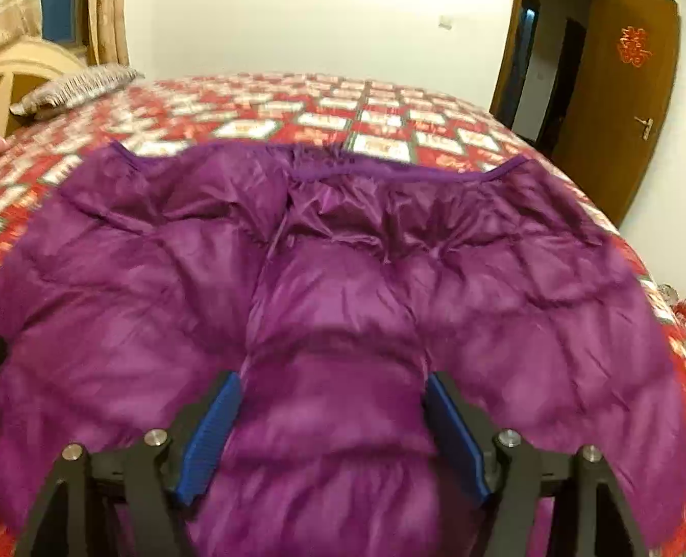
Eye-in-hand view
The distance between the lens and pixel column 407, row 72 is 171 centimeters.
The camera is separated from pixel column 421, row 62 by 165 centimeters.
The distance between the lens and pixel column 553, row 84 is 271 centimeters.
